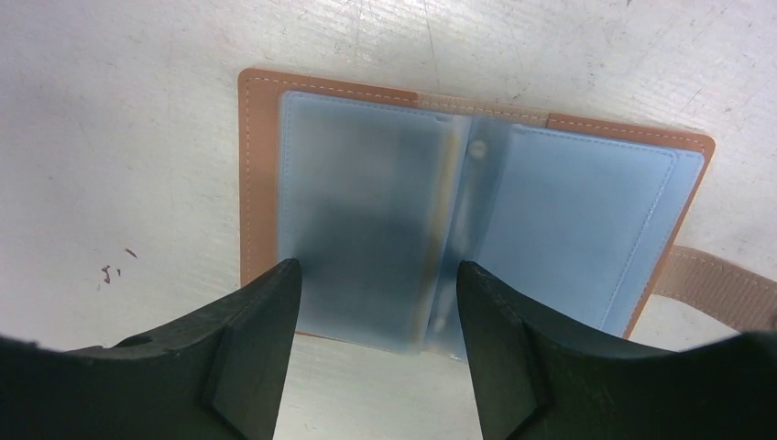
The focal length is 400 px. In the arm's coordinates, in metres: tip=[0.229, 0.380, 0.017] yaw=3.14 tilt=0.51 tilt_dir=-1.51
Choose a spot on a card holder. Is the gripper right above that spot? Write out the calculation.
Card holder: pixel (419, 190)
Spot straight below the gripper: (377, 266)
Gap right in the image ≈ 0.015 m
Gap up in the image ≈ 0.031 m
Image right, in the arm's axes = (cos(yaw), sin(yaw)) = (cos(3.14), sin(3.14)) = (-1.000, 0.002)
Image up, in the arm's axes = (-sin(yaw), cos(yaw)) = (-0.002, -1.000)
Move = gap right · image right + gap up · image up = 0.015 · (-1.000, 0.002) + 0.031 · (-0.002, -1.000) = (-0.015, -0.031) m
Target = tip + move = (0.229, 0.380) + (-0.015, -0.031) = (0.214, 0.349) m
Distance to move = √((-0.015)² + (-0.031)²) = 0.034 m
Lined up (within 0.02 m)? 0.034 ≥ 0.02, so no
